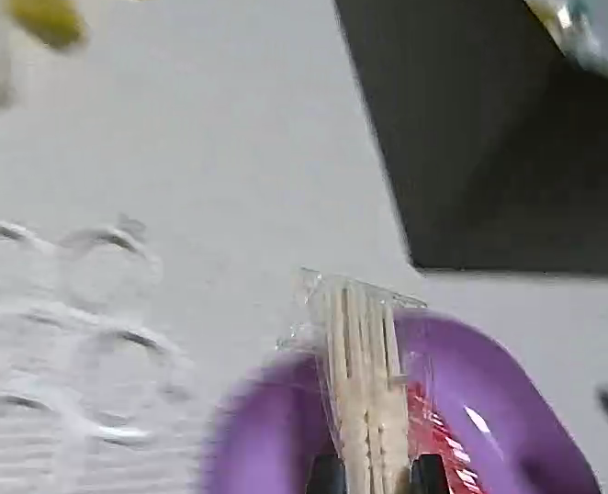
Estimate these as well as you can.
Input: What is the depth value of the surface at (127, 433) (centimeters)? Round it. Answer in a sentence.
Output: The estimated depth of the surface at (127, 433) from the camera is 19 cm.
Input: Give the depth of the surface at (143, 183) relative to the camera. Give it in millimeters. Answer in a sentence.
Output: Along the camera's viewing axis, the surface at (143, 183) is 250 mm out.
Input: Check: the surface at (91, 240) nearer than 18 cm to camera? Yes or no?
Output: No
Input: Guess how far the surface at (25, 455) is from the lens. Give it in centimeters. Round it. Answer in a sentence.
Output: The surface at (25, 455) has a depth from the camera of 17 cm.
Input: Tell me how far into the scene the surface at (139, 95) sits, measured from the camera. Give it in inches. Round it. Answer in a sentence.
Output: The surface at (139, 95) sits 11 in from the camera.
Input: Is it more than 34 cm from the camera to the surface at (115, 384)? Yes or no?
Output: No
